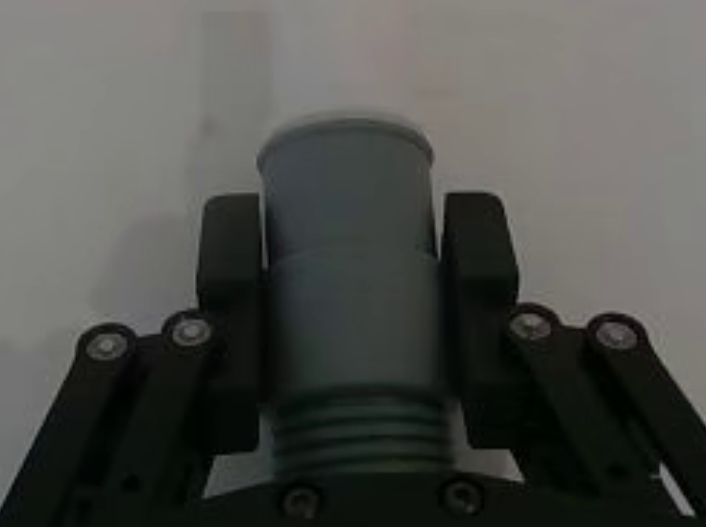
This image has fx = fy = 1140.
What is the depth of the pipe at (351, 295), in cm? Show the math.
Physical size ≈ 2.3 cm
Edge pixels: (272, 302), (439, 289)
Size in pixels = sqrt((439 - 272)^2 + (302 - 289)^2) = 168 px
Depth = focal length * physical size / size in pixels = 1140 * 2.3 / 168 = 15.6 cm
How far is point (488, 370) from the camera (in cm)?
14.5
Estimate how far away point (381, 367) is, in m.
0.147
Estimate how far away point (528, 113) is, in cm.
19.1
